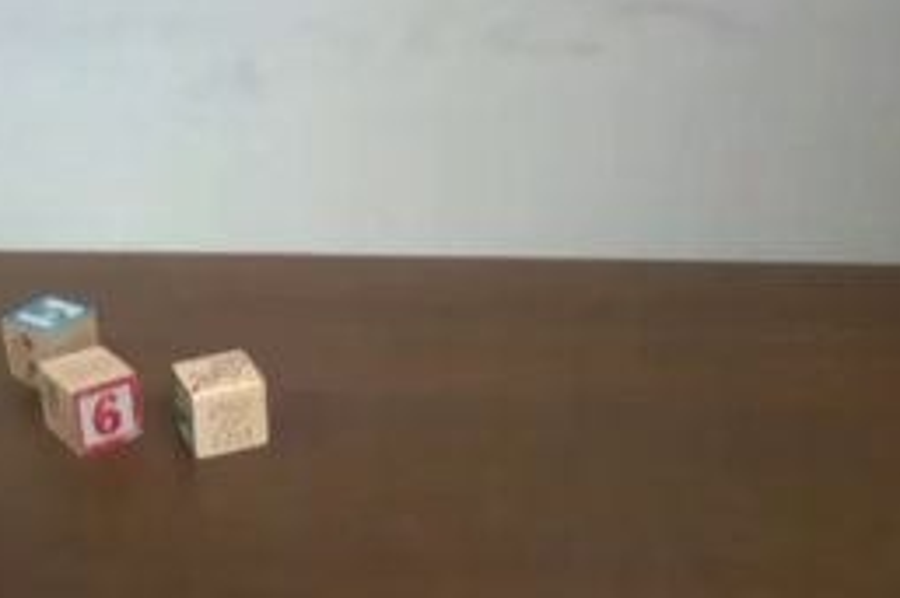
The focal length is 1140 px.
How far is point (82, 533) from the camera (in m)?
0.410
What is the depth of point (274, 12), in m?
0.569
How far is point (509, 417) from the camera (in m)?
0.476
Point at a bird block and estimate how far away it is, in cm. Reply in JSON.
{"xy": [89, 386], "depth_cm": 44.5}
